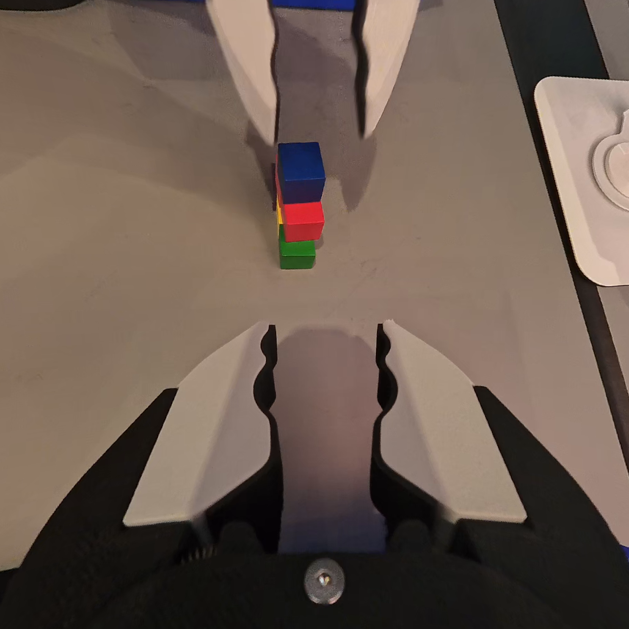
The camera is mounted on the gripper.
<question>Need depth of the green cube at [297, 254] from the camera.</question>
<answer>253 mm</answer>
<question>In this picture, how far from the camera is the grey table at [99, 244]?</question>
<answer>262 mm</answer>
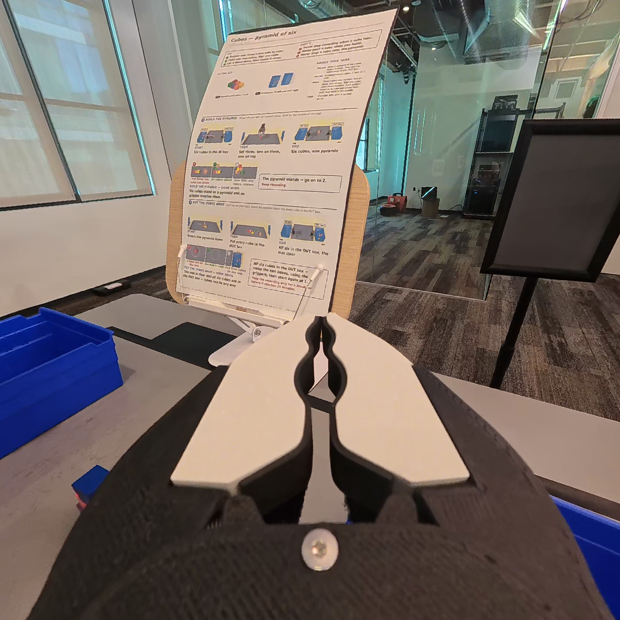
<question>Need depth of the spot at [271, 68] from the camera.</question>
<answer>493 mm</answer>
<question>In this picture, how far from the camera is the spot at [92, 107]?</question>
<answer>2823 mm</answer>
